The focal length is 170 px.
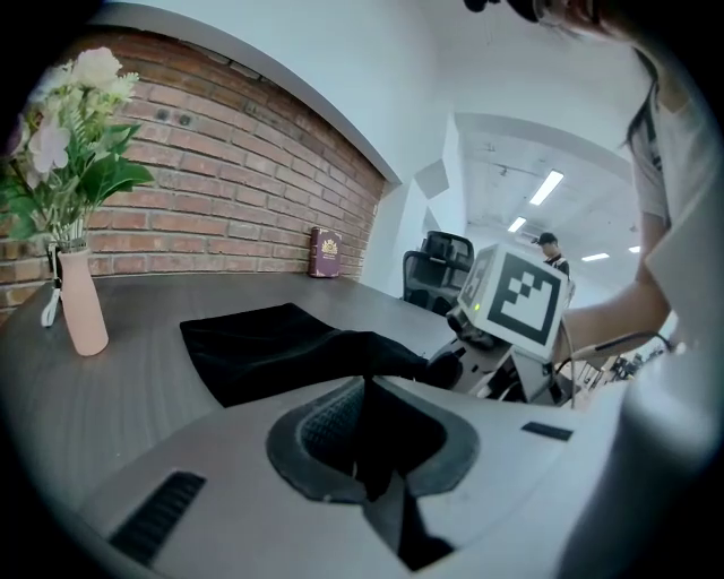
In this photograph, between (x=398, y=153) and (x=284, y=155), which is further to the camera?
(x=398, y=153)

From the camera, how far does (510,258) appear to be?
0.314ft

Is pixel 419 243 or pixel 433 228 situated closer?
pixel 419 243

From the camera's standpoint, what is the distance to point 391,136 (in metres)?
0.717

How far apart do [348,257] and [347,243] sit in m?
0.087

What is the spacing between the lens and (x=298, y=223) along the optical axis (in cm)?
66.6

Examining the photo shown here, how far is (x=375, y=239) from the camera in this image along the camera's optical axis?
111.4cm

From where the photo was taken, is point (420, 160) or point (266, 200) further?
point (420, 160)

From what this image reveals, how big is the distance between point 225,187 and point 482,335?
0.694 metres

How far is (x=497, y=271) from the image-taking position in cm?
9.8

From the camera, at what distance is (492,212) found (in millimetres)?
3809

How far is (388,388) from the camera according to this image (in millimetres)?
89

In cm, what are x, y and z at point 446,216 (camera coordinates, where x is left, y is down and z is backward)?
(-109.9, -101.4, -208.4)

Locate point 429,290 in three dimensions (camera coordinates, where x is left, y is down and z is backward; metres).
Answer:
(-0.414, -0.006, -1.063)

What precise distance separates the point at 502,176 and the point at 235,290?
406.7 cm

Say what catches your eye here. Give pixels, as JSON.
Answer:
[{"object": "cloth lifted", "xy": [339, 351]}]

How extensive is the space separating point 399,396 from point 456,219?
11.729ft

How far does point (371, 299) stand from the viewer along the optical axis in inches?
25.96
